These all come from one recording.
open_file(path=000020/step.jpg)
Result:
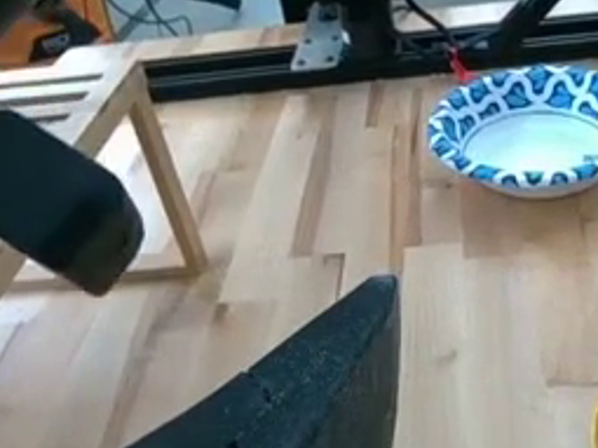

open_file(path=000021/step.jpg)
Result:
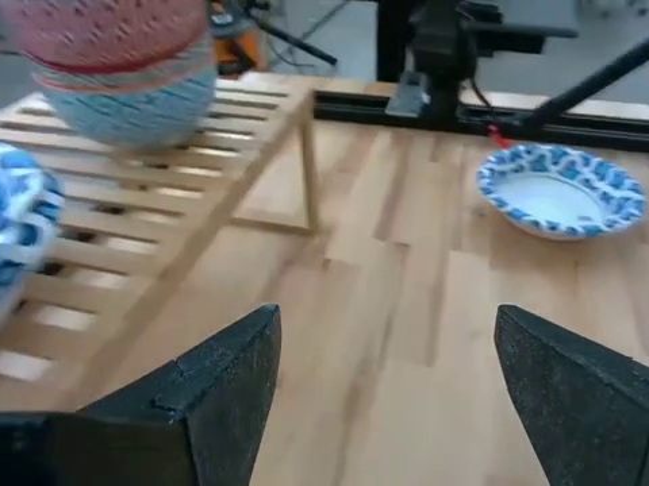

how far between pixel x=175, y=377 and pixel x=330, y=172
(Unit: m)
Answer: 0.560 metres
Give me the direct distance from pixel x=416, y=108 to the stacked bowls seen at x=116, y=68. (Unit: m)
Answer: 0.530 metres
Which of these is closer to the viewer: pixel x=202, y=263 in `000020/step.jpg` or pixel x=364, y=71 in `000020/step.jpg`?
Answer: pixel x=202, y=263 in `000020/step.jpg`
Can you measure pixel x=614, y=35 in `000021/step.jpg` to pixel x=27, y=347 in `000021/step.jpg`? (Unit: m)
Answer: 3.996 metres
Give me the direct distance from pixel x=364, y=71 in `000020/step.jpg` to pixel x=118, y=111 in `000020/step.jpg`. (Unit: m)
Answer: 0.374 metres
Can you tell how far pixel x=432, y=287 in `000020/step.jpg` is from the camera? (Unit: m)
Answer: 0.523 metres
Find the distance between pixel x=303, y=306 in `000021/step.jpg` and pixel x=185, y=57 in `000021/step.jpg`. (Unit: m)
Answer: 0.243 metres
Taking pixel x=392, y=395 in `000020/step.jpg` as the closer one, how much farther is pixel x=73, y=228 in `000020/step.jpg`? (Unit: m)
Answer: 0.090 metres
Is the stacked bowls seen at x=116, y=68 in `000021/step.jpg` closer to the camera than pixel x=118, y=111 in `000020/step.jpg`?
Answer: yep
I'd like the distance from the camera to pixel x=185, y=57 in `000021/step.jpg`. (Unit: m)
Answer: 0.287 metres
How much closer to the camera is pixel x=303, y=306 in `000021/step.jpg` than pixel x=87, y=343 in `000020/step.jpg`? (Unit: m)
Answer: 0.127 metres
